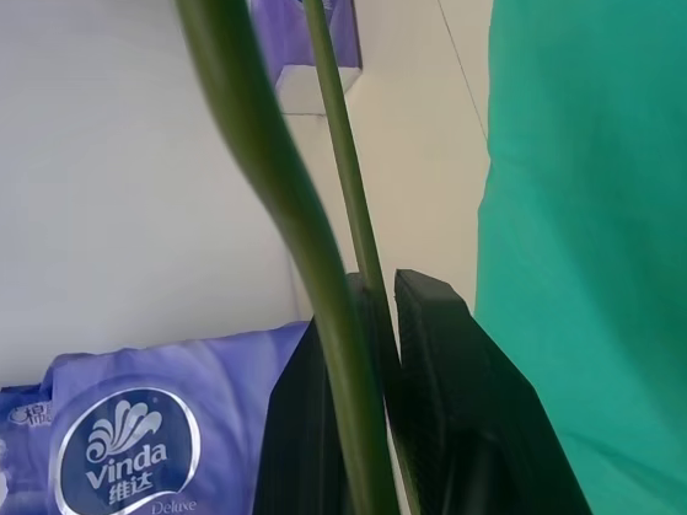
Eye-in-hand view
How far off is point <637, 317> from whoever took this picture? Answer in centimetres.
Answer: 14.8
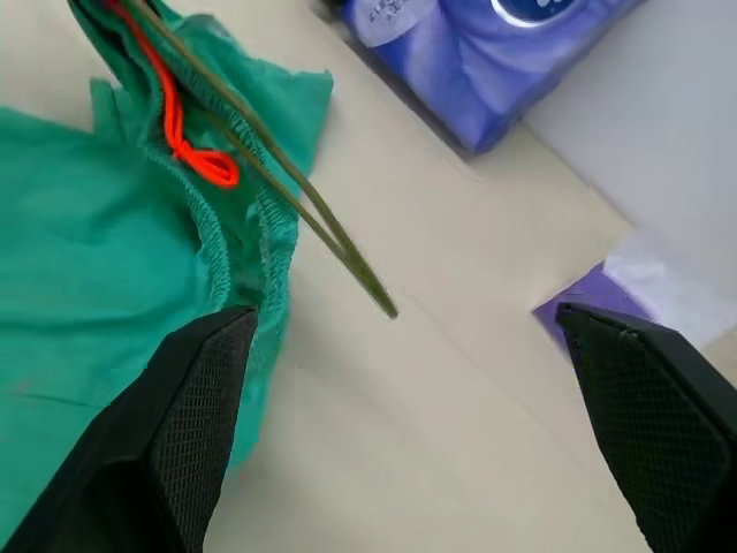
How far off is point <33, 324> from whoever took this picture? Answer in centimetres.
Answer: 23.8
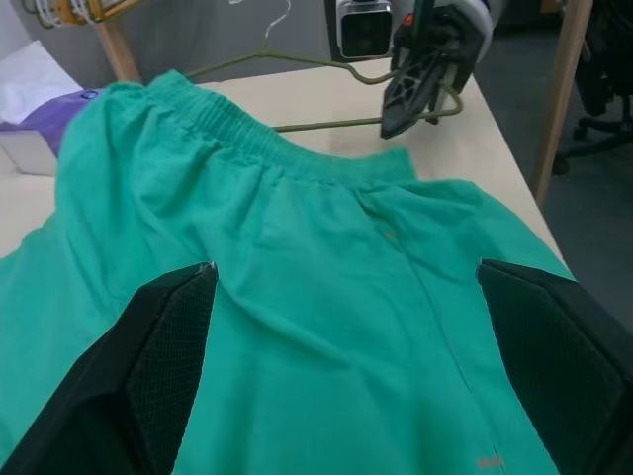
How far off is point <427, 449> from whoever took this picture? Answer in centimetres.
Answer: 16.5
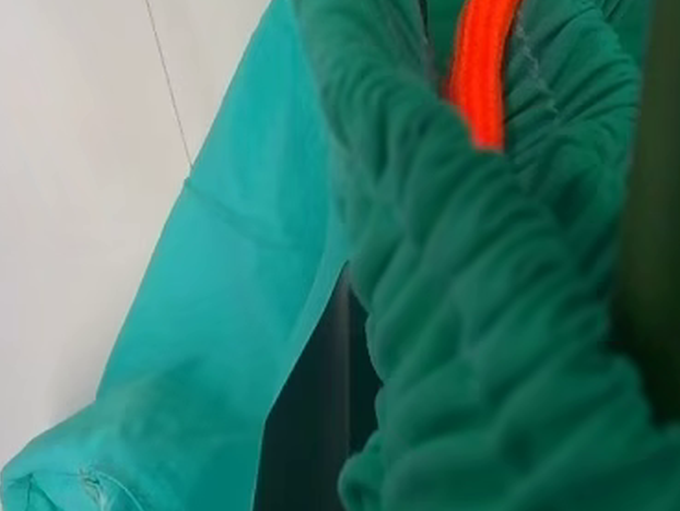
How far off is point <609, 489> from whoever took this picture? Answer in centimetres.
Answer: 6.3
